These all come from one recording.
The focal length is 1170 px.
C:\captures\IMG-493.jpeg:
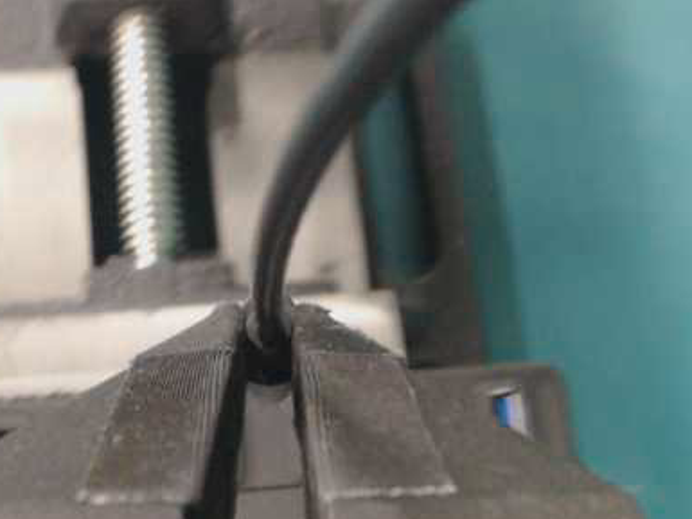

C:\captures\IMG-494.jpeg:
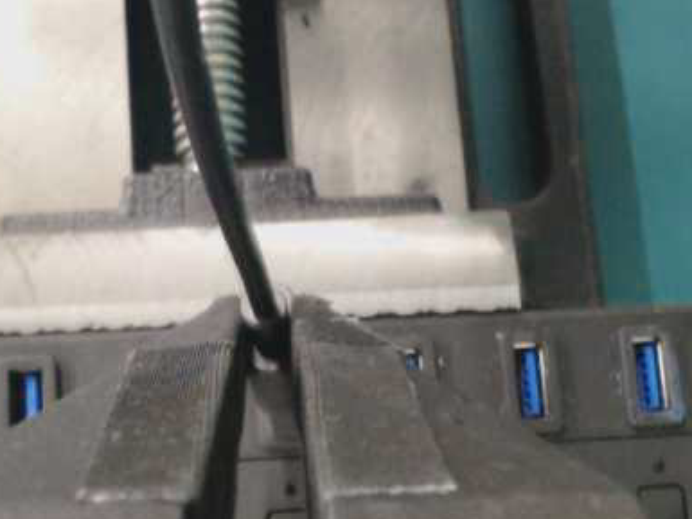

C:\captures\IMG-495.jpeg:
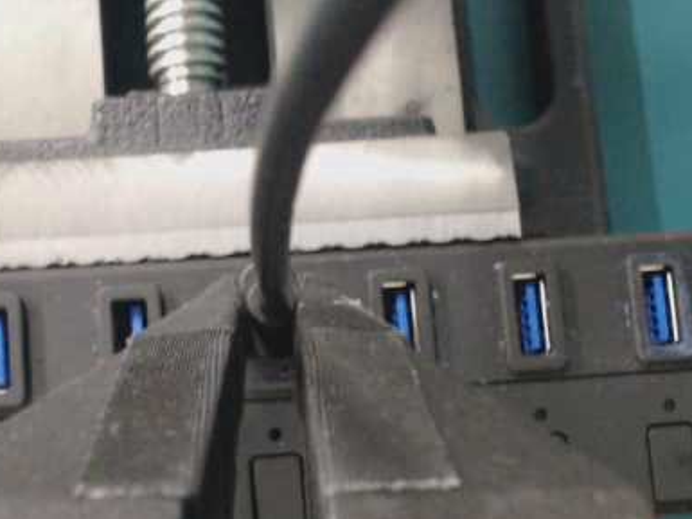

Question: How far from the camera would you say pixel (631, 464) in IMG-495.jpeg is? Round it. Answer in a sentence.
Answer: I'd estimate 18 cm.

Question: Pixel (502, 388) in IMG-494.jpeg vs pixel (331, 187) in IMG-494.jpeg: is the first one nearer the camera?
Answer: yes

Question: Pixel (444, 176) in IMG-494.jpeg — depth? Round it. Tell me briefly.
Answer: Maybe 23 cm.

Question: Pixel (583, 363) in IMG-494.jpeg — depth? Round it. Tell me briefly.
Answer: Depth: 20 cm.

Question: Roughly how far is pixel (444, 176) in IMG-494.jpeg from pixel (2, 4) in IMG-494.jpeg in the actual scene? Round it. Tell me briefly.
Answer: Close to 9 cm.

